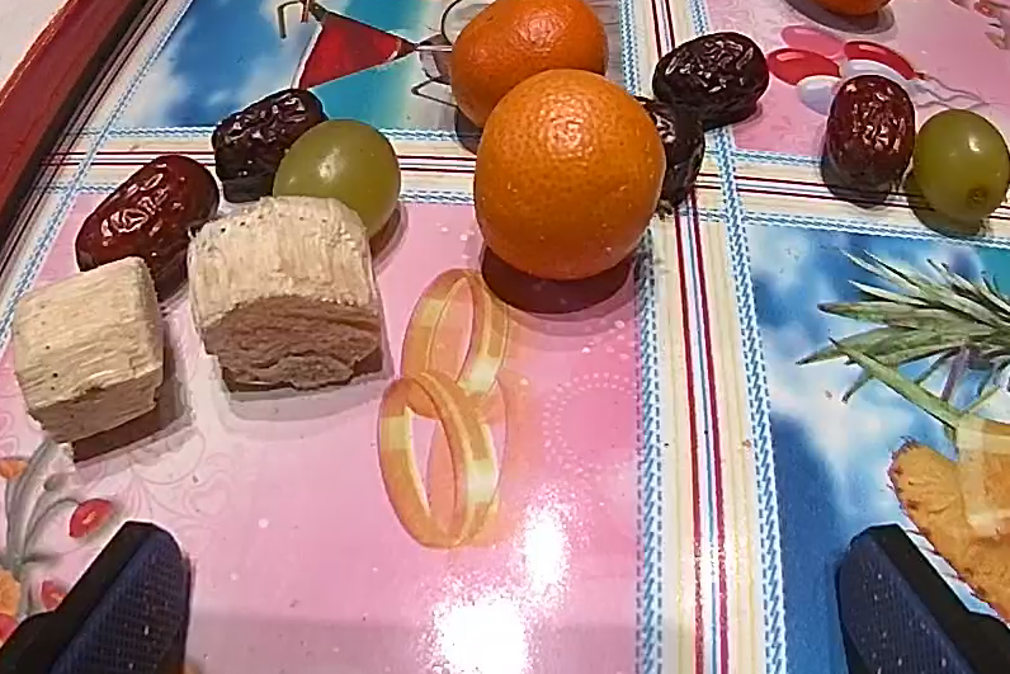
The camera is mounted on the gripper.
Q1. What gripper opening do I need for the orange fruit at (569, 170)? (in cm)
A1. I'd put it at 3.0 cm.

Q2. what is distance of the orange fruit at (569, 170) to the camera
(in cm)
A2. Depth: 12.1 cm.

